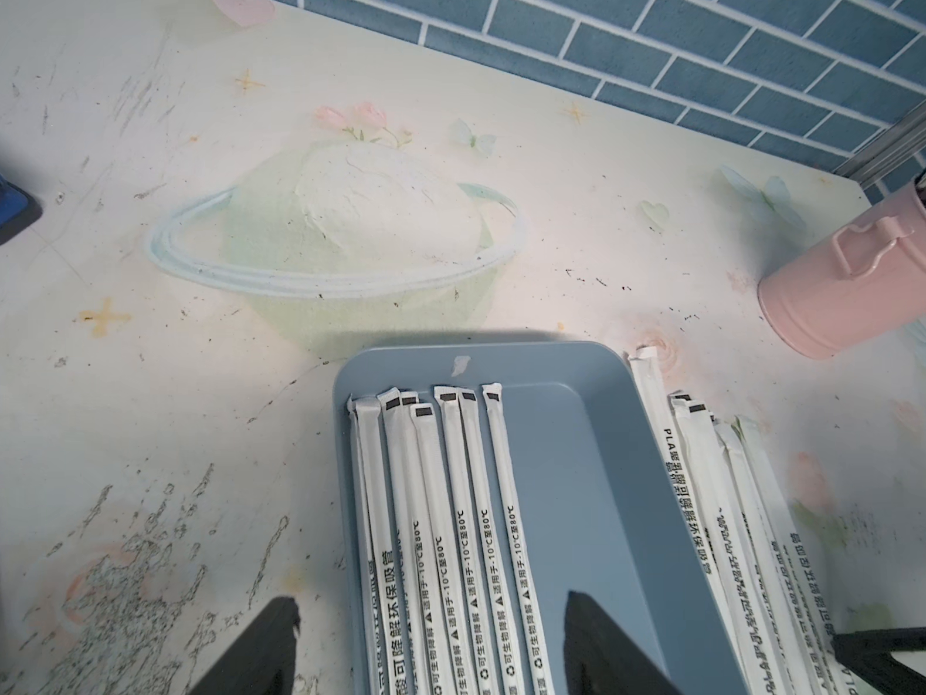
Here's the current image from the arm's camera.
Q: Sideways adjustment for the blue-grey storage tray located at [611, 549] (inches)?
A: 4.4 inches to the right
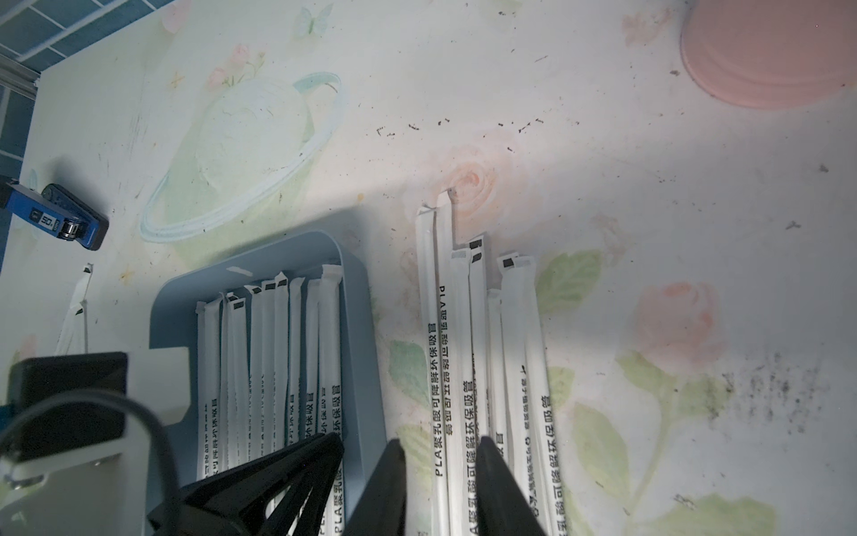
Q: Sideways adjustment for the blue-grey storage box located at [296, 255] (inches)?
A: 4.2 inches to the left
